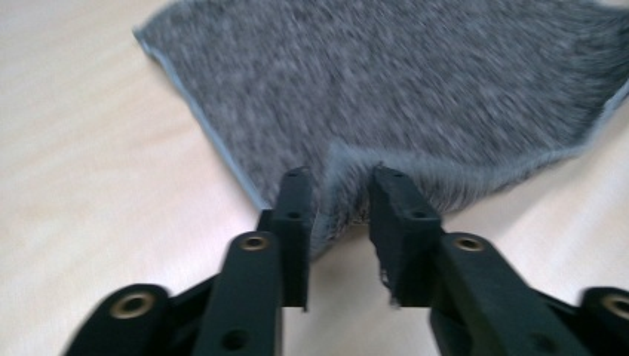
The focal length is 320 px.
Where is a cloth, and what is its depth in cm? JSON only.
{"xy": [386, 82], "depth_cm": 19.8}
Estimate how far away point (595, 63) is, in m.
0.199
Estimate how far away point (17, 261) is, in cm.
14.5
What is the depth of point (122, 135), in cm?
18.7
